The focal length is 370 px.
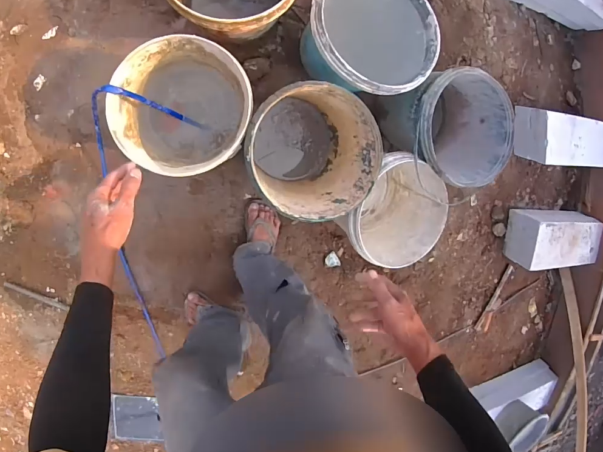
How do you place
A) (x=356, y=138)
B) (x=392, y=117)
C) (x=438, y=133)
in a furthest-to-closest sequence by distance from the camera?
1. (x=438, y=133)
2. (x=392, y=117)
3. (x=356, y=138)

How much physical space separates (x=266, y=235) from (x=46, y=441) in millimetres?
890

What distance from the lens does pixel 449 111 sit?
109.2 cm

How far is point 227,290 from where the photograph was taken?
114.6 cm

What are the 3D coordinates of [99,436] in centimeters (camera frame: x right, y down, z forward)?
(-20.8, 23.2, 31.4)

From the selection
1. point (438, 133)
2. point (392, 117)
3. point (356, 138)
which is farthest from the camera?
point (438, 133)

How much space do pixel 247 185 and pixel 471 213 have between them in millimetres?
829

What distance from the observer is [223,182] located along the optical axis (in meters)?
1.105

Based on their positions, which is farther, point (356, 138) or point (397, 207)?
point (397, 207)

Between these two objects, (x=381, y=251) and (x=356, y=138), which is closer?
(x=356, y=138)

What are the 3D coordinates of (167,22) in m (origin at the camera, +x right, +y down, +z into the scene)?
(-0.349, -0.604, 0.920)

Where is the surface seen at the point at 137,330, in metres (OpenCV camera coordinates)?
(-0.545, 0.355, 1.137)

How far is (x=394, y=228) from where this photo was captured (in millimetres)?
1150

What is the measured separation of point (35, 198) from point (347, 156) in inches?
37.77

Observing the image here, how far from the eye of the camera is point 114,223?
1.377 feet

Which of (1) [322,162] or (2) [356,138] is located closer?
(2) [356,138]

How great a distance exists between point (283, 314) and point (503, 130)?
0.766 m

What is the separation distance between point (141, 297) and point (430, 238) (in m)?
0.906

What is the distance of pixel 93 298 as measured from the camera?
1.236 ft

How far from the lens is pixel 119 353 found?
1160 millimetres

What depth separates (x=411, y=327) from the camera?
0.521 meters

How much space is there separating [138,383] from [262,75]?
113.8 cm

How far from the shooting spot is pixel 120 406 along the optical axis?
1164 millimetres
